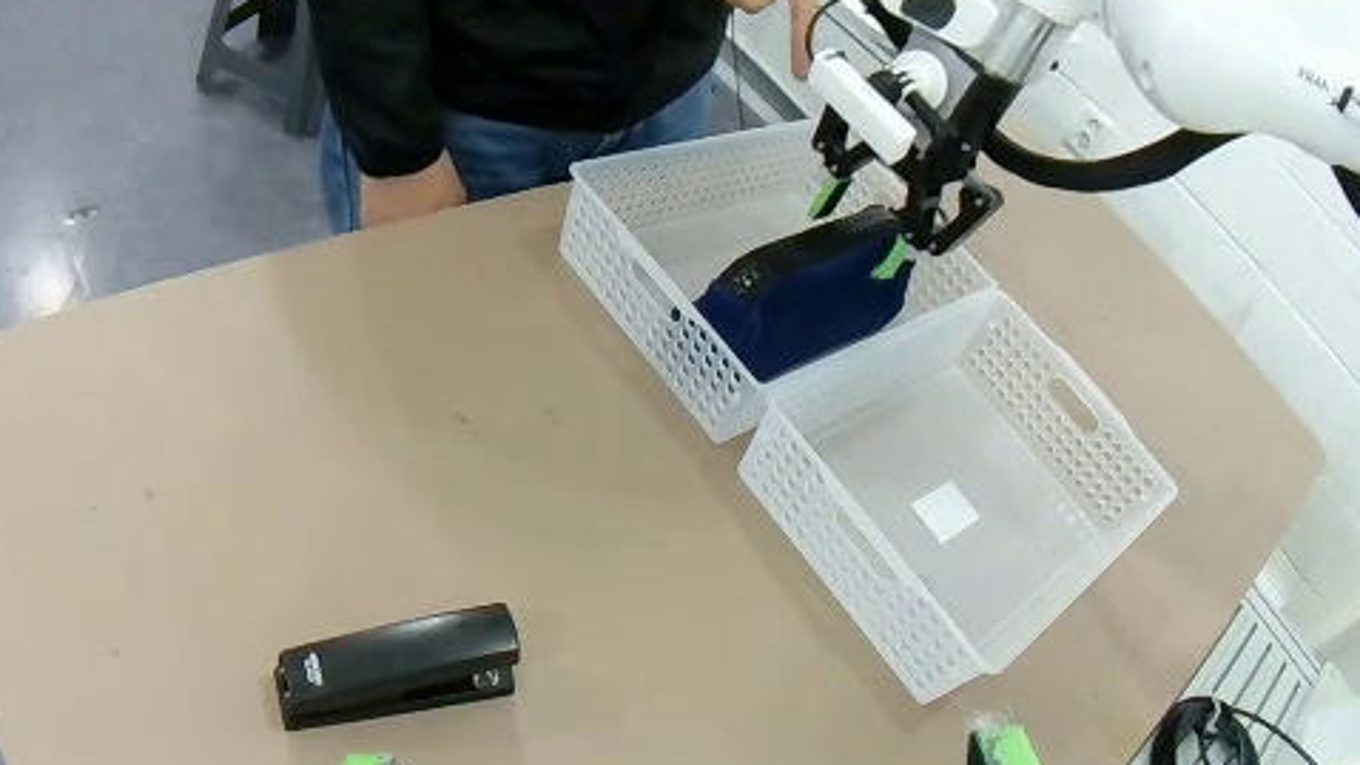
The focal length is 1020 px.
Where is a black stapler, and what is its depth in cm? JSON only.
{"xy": [396, 664], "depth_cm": 46.4}
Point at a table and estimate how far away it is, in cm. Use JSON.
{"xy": [137, 473], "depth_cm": 51.2}
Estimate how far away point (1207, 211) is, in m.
1.82
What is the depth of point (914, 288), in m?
0.82
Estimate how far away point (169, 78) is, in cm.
198.1
